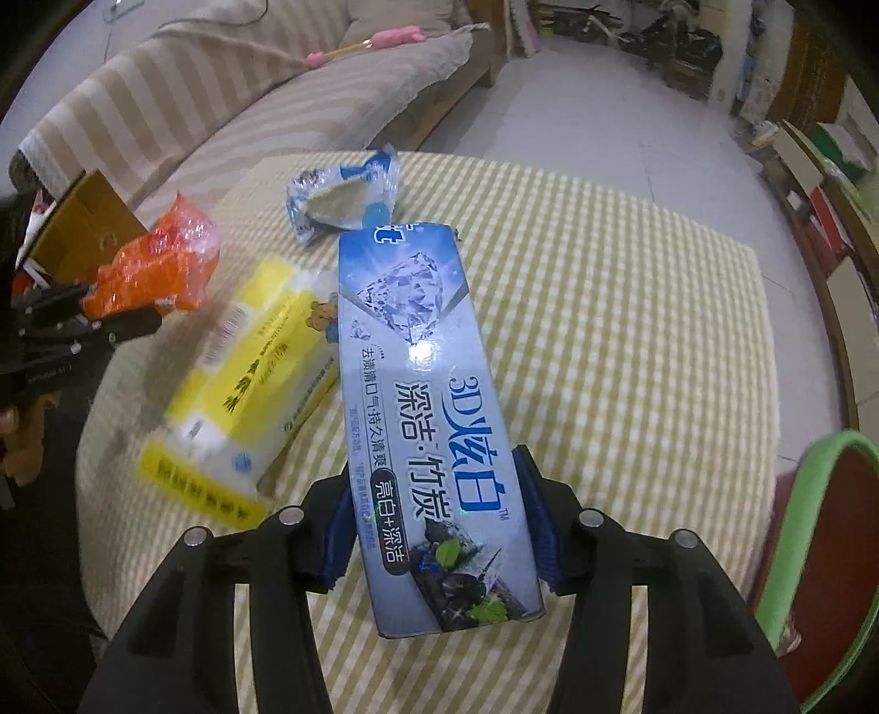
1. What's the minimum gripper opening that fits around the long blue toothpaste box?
About 0.044 m.
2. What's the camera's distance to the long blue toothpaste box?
About 0.095 m.
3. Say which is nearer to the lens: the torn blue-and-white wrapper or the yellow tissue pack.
The yellow tissue pack.
